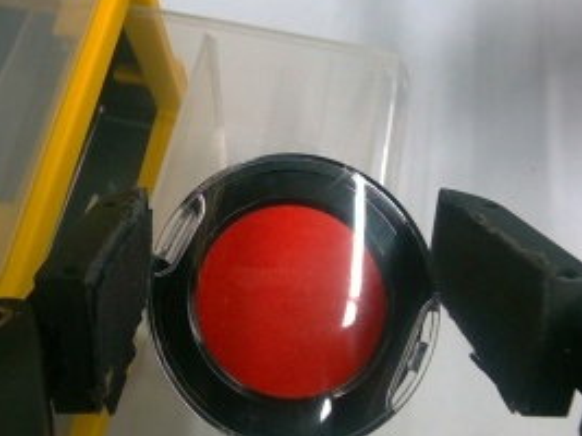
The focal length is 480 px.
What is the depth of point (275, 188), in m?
0.093
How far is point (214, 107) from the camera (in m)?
0.232
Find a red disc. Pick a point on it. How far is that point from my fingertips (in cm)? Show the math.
Where the fingertips would meet: at (291, 223), depth ≈ 11.4 cm
Red disc: at (291, 293), depth ≈ 8.7 cm
Forward = object depth − fingertip depth = 8.7 − 11.4 = -2.7 cm
Right of the fingertips ≈ -0.2 cm
Down from the fingertips ≈ 1.1 cm
Total distance = √(forward² + right² + down²) = √((-2.7)² + (-0.2)² + 1.1²) = 2.9 cm
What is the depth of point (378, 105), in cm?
17.7
